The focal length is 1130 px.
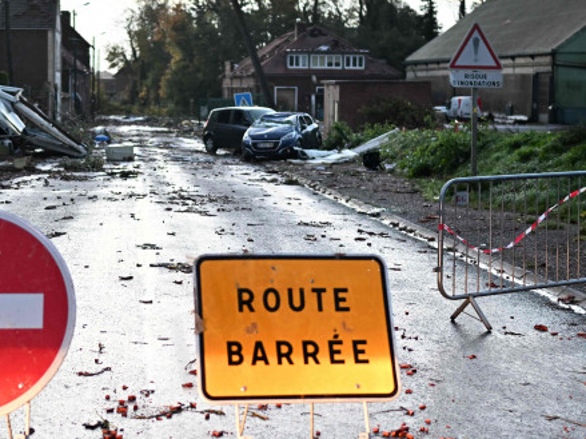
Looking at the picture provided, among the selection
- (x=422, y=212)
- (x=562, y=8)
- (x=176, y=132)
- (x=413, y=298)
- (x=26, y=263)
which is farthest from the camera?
(x=176, y=132)

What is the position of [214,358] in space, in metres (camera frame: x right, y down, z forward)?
(-0.39, 0.69, 5.62)

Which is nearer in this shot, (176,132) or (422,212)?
(422,212)

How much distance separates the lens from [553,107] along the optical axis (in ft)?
171

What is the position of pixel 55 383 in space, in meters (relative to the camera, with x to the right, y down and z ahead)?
(-1.57, 1.09, 7.40)

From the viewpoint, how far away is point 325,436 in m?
6.40

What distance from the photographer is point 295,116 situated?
1562 inches

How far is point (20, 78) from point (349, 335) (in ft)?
226

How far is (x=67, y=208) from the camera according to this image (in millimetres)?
19486

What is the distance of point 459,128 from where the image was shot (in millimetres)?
30928

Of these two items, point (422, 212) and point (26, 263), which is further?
point (422, 212)

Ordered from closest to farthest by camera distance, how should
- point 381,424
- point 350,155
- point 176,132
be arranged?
1. point 381,424
2. point 350,155
3. point 176,132

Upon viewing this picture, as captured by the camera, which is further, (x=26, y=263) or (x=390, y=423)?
(x=390, y=423)

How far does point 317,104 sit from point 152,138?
71.0 ft

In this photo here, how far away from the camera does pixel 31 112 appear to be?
123 ft

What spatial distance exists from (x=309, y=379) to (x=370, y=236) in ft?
35.0

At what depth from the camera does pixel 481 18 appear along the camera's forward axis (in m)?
69.5

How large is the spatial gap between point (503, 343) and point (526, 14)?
180ft

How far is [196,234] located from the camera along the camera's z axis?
51.5 ft

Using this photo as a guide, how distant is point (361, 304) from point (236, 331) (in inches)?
27.8

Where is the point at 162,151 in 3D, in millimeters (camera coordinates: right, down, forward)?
(-5066, -2637, 43629)

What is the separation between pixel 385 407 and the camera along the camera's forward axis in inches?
280

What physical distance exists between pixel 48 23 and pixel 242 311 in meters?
68.7
